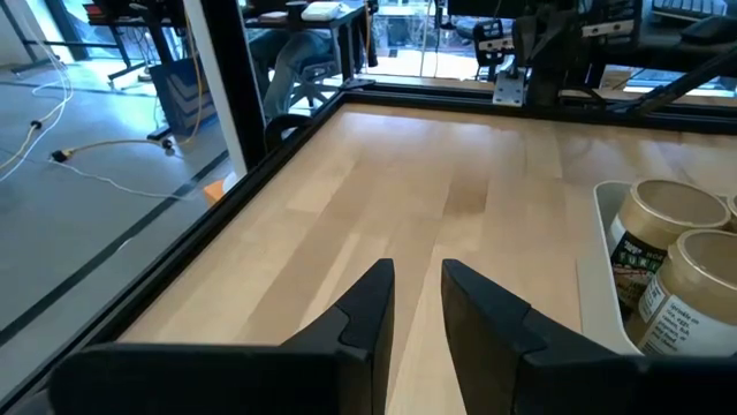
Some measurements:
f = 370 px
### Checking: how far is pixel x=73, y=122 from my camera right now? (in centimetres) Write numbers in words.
Three hundred two centimetres.

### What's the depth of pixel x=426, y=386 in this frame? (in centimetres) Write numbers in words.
Twenty-eight centimetres.

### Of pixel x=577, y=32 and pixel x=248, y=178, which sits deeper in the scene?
Pixel x=248, y=178.

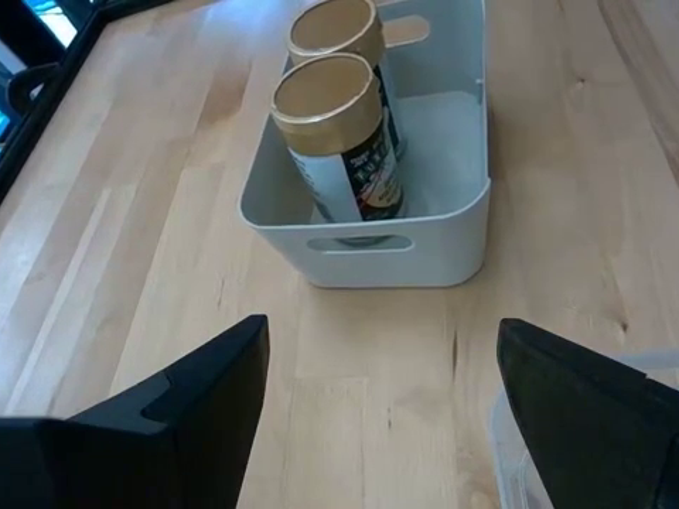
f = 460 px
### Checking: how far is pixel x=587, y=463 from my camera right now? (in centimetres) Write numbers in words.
Seven centimetres.

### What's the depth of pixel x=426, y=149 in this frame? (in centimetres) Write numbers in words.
Thirty-five centimetres.

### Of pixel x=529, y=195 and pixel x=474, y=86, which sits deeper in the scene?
Pixel x=474, y=86.

